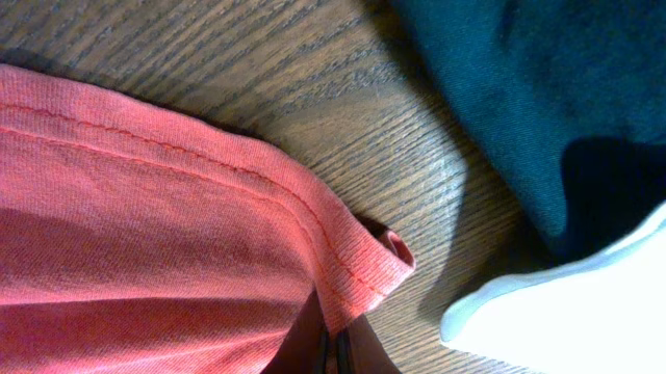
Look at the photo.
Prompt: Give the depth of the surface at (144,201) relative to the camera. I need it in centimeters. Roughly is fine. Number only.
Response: 8

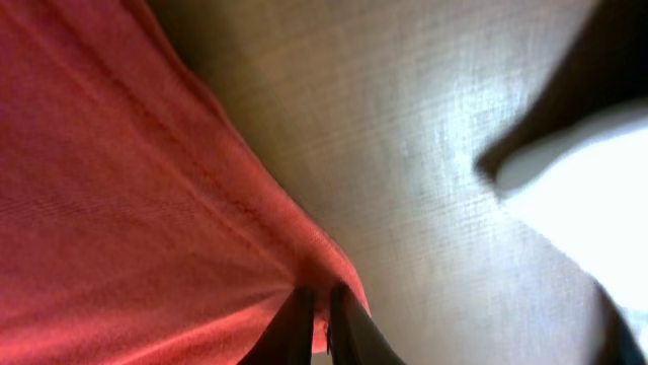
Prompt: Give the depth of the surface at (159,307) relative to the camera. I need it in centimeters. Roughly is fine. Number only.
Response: 9

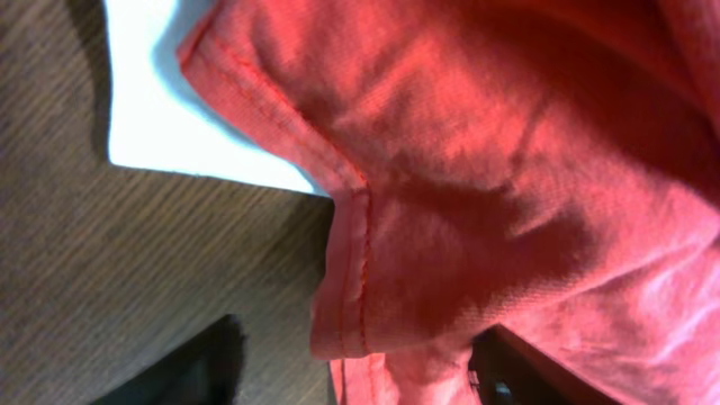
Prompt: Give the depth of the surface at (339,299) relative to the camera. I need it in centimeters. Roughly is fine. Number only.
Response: 10

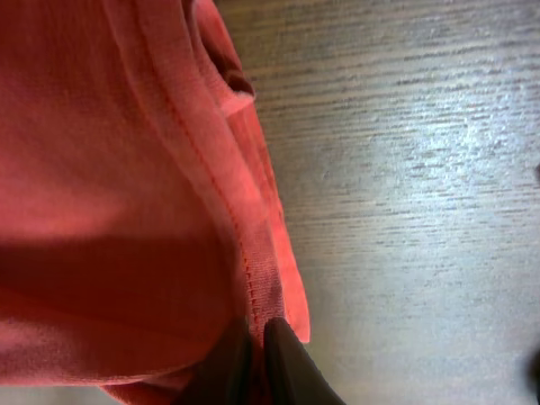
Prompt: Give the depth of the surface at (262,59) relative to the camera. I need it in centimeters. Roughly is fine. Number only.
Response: 9

